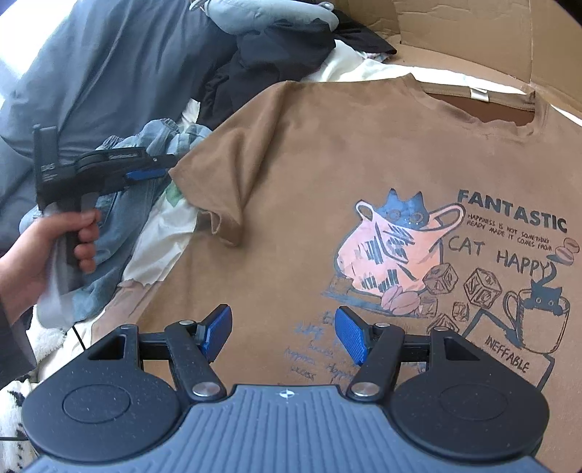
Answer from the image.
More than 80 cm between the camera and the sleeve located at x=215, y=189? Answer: No
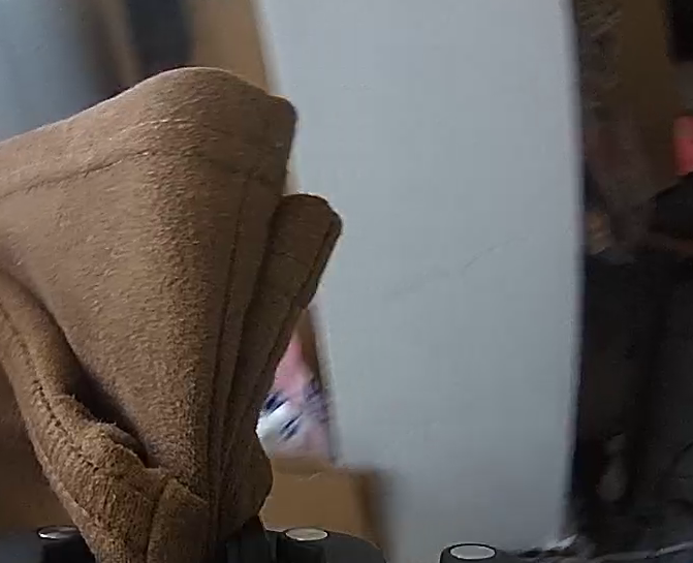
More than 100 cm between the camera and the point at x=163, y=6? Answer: No
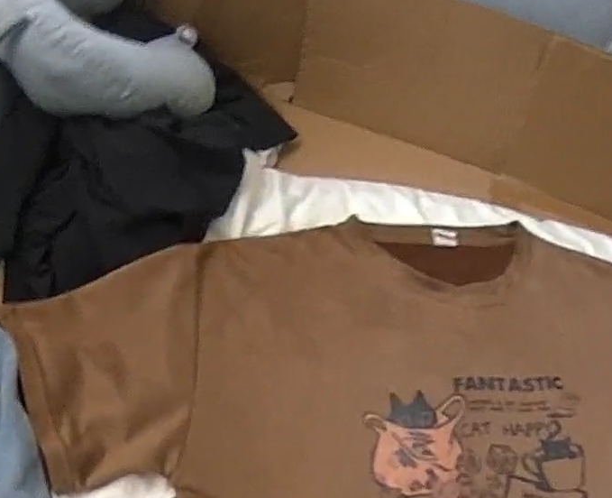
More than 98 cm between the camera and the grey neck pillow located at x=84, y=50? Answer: No
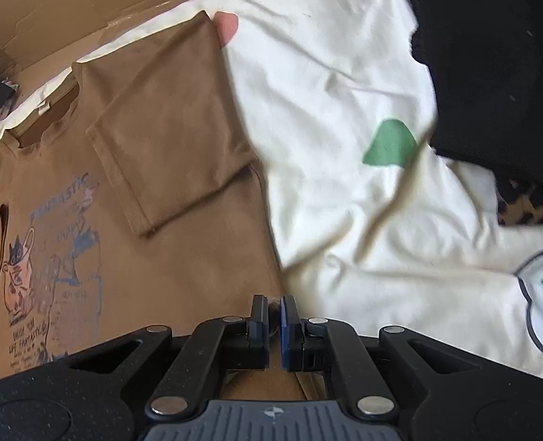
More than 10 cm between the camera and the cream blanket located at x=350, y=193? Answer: Yes
